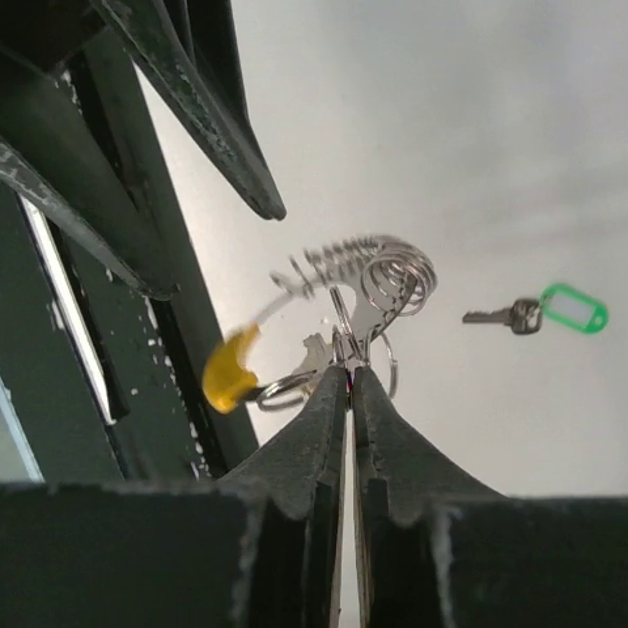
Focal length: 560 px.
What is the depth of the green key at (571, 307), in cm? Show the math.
Actual size: about 4.8 cm
Edge pixels: (542, 293), (605, 325)
Apparent size = sqrt((605 - 542)^2 + (325 - 293)^2) = 71 px
Depth = focal length * actual size / apparent size = 560 * 4.8 / 71 = 37.9 cm
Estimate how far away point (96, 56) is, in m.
0.352
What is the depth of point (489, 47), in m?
0.342
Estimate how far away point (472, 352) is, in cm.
38.1
